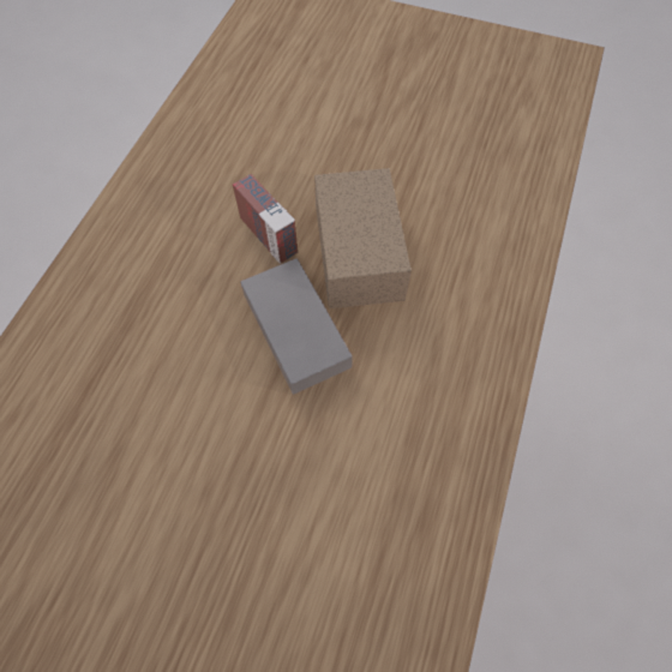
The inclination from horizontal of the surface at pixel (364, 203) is 0°.
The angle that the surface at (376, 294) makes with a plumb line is 0°.
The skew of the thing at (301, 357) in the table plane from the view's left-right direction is 64°.
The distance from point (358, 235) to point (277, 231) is 8.1 centimetres.
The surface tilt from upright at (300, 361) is 90°.
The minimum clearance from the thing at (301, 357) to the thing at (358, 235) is 0.9 centimetres.
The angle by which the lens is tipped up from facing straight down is 27°.
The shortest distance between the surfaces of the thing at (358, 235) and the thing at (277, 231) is 2.6 centimetres.
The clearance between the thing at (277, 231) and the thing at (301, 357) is 1.9 centimetres.
